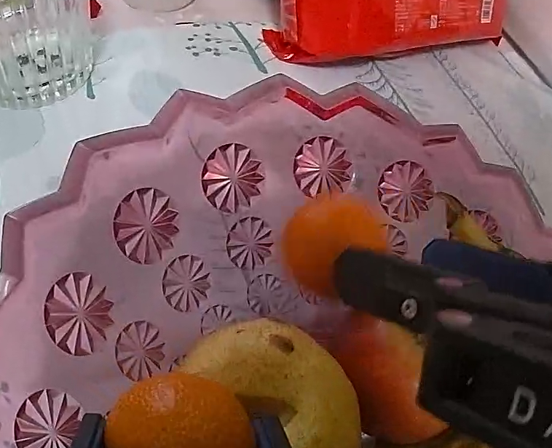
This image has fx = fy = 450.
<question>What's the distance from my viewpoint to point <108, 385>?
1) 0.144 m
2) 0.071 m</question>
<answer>1)</answer>
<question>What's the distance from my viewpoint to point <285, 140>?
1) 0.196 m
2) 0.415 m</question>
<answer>1)</answer>
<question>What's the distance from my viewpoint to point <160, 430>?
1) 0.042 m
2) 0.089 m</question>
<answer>2)</answer>
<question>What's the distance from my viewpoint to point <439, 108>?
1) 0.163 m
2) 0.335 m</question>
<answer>2)</answer>
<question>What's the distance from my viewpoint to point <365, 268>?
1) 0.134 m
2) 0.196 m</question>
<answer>1)</answer>
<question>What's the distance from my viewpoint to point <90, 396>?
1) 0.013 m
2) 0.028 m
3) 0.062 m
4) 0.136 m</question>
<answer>4)</answer>
